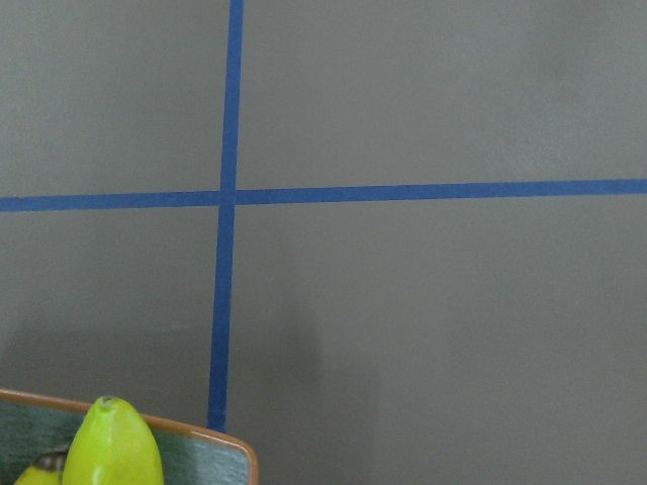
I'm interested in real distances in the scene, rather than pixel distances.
The vector from point 249,329 to point 436,34 has a length of 24 cm.
Point 31,76 appears at a camera distance of 33 cm.
From the viewpoint of this photo, point 334,301 is 28 cm away.
In this image, the depth of point 436,34 is roughly 33 cm.
The range from the camera to point 11,370 is 27 cm.
Looking through the camera, point 249,329 is about 27 cm away.
